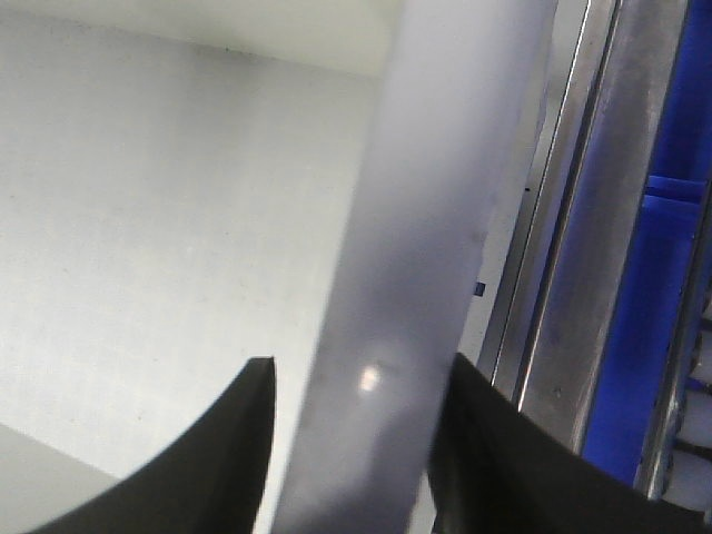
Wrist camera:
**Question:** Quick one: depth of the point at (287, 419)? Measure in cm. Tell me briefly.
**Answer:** Close to 27.0 centimetres.

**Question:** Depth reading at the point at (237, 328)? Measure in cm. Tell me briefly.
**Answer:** Depth: 29.2 centimetres.

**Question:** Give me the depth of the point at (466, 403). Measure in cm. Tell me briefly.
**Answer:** Estimated at 9.3 centimetres.

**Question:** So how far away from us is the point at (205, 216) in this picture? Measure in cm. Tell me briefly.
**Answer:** Approximately 30.3 centimetres.

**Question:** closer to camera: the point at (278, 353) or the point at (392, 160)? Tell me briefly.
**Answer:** Closer: the point at (392, 160)

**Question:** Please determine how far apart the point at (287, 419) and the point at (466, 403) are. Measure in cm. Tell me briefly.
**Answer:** approx 19.4 centimetres

